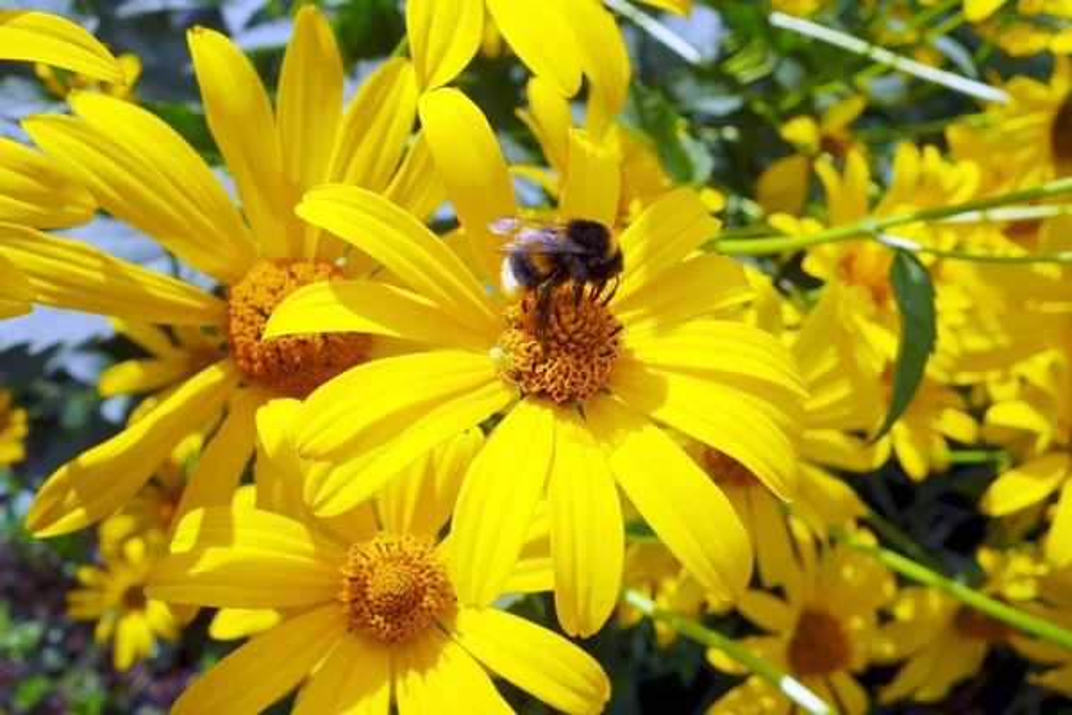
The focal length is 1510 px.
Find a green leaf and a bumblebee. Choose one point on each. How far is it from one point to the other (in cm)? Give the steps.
Green leaf: at (910, 331), depth ≈ 21.7 cm
Bumblebee: at (558, 260), depth ≈ 20.1 cm
Difference in the image plane ≈ 5.2 cm
Depth difference = 21.7 - 20.1 = 1.6 cm
Straight-line distance = √(difference in the image plane² + depth difference²) = √(5.2² + 1.6²) = 5.4 cm
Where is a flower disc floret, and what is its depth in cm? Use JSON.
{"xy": [286, 351], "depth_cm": 20.9}
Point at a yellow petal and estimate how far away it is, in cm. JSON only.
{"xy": [149, 181], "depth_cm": 20.2}
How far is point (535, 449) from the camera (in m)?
0.190
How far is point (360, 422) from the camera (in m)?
0.180
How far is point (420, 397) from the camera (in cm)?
18.7
